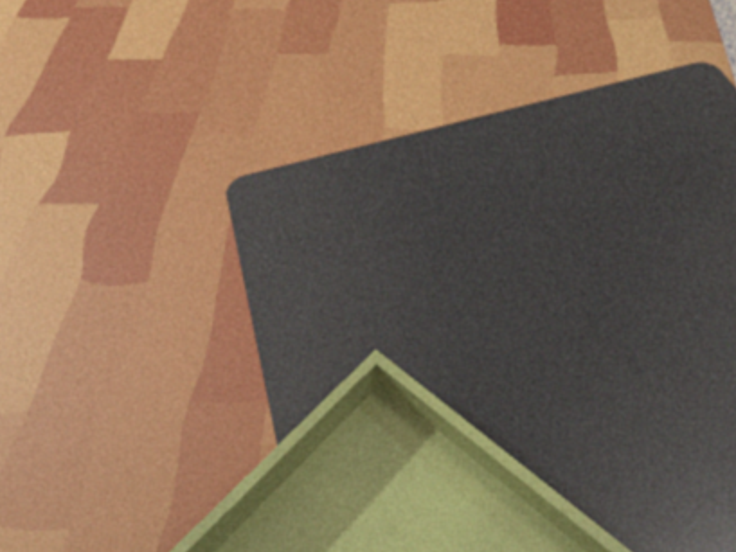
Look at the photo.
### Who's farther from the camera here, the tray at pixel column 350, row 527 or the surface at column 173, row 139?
the surface at column 173, row 139

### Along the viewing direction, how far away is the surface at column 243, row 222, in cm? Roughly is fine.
approx. 32 cm

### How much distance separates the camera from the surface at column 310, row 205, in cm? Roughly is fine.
approx. 32 cm

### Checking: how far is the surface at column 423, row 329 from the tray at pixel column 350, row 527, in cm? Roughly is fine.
approx. 8 cm

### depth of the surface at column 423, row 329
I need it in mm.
approx. 275 mm

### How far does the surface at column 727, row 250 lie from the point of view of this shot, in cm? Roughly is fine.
approx. 28 cm

